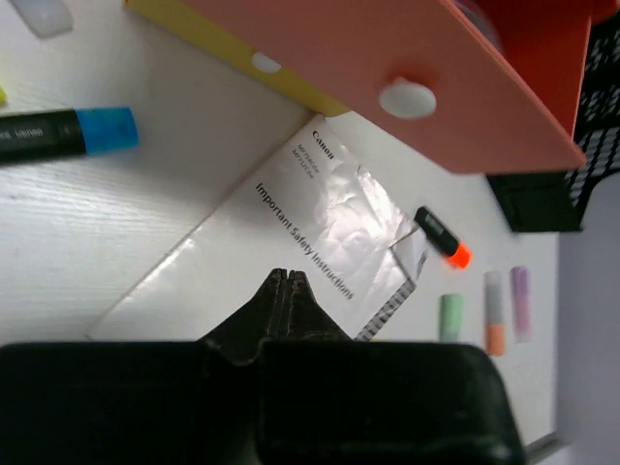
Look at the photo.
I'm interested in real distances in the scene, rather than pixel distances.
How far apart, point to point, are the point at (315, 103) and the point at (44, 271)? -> 9.4 in
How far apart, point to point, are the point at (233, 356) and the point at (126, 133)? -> 8.6 in
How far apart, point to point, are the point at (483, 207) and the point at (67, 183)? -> 19.8 in
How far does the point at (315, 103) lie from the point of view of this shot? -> 13.0 in
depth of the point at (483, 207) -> 21.1 in
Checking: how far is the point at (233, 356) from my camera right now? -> 2.7 in
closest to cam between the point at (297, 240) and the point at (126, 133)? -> the point at (126, 133)
